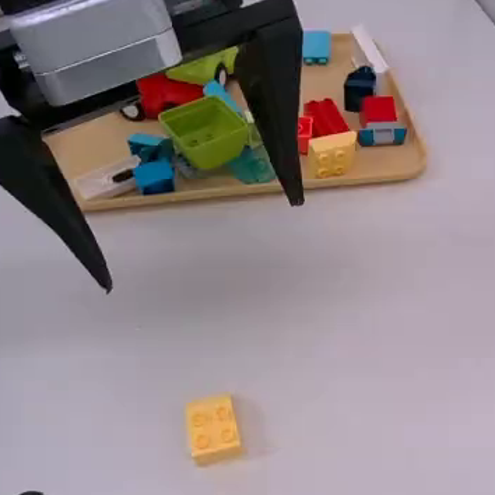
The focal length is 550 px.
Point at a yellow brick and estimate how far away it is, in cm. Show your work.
Location: (333, 151)
Endpoints: (310, 160), (356, 150)
Span in pixels = √((356 - 310)² + (160 - 150)²) = 47 px
Real span ≈ 4.6 cm
Depth = focal length × real span / span in pixels = 550 × 4.6 / 47 = 53.8 cm
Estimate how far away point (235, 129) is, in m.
0.510
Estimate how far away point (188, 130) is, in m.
0.529
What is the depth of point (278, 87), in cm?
23.3
